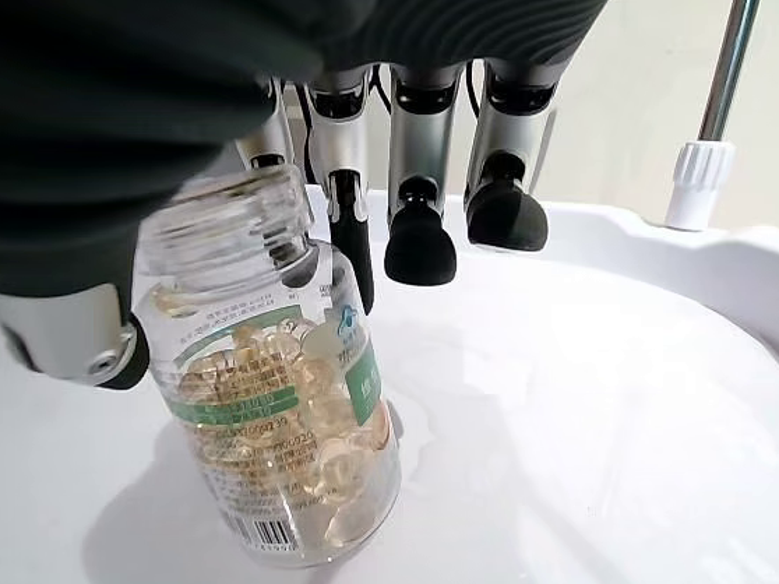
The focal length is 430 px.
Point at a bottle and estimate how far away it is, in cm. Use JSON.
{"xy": [284, 415], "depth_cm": 8.7}
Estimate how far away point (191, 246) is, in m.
0.077
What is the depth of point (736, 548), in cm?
12.3
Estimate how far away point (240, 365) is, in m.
0.082
